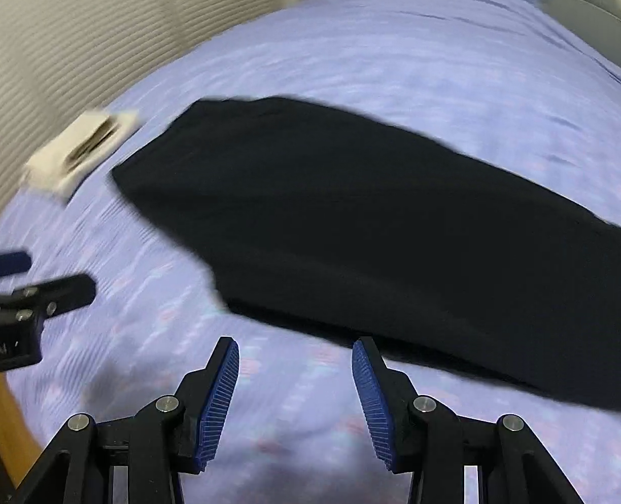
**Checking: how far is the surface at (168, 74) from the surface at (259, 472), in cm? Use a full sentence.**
The Euclidean distance from the surface at (168, 74) to the surface at (259, 472) measures 93.9 cm.

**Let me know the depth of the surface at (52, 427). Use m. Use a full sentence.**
The estimated depth of the surface at (52, 427) from the camera is 0.215 m.

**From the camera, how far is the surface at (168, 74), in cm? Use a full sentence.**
The camera is separated from the surface at (168, 74) by 72.6 cm.

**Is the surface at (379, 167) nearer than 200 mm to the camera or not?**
no

